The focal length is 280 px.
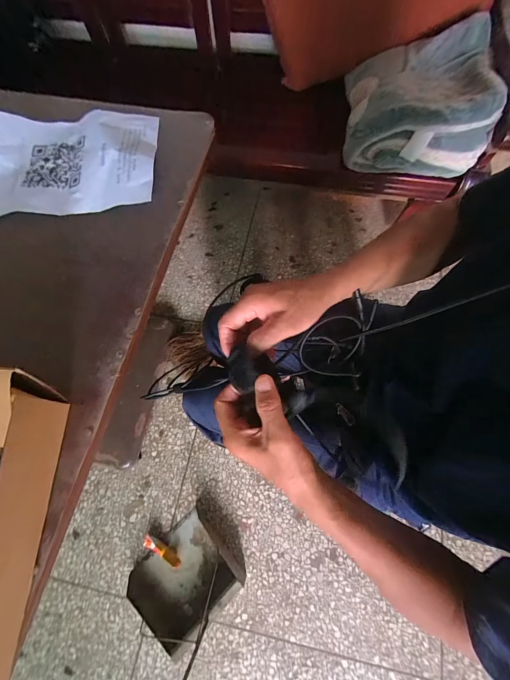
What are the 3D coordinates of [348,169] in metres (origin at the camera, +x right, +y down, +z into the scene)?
(0.305, -0.553, 0.913)

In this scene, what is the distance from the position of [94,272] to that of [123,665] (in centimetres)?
112.2

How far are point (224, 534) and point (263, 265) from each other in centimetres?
99.8

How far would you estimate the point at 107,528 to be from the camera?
90.5cm

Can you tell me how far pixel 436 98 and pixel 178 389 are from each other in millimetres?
956

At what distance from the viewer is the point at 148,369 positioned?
990 mm

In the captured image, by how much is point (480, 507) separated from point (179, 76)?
159.1 centimetres

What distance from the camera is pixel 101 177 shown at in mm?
463

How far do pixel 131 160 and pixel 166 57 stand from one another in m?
1.165

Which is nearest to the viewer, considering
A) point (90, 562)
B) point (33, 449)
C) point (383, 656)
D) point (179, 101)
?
point (33, 449)

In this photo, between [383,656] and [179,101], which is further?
[179,101]

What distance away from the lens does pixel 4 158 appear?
1.600ft

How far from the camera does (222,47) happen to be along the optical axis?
114.1cm

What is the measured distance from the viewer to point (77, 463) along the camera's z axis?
331 millimetres

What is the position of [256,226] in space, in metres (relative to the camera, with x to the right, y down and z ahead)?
(0.007, -0.504, 1.246)

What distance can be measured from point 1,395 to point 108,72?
1.594 metres

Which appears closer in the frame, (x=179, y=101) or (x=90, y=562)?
(x=90, y=562)

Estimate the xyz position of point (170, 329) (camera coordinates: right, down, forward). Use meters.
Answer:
(-0.317, -0.038, 1.055)

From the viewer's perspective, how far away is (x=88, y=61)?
47.34 inches

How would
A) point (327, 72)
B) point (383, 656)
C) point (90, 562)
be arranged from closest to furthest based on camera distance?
point (383, 656)
point (90, 562)
point (327, 72)

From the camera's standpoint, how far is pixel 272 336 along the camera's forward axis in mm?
297

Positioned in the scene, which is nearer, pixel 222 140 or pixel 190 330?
pixel 190 330

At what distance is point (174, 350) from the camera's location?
101.9 cm
